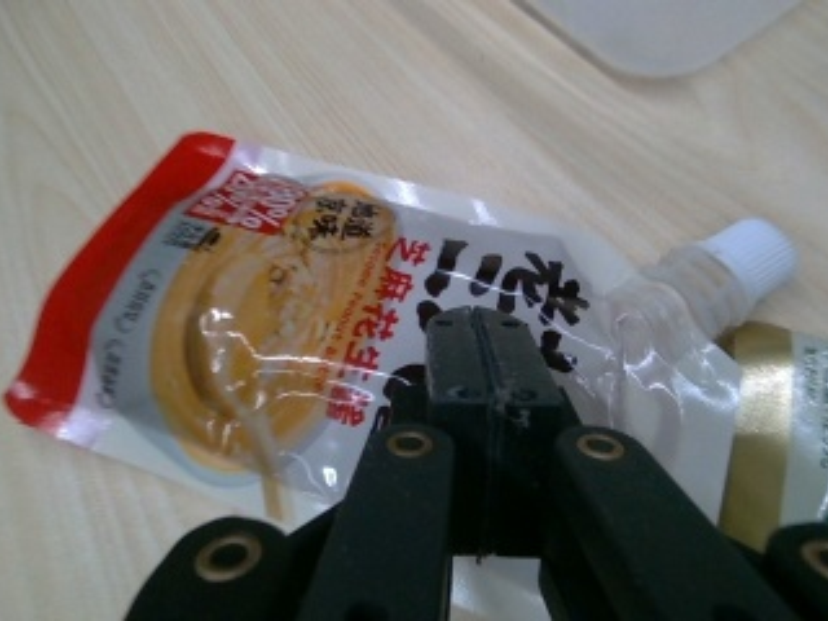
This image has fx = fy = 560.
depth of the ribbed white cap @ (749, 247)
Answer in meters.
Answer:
0.121 m.
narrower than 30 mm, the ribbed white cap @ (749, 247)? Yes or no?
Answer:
Yes.
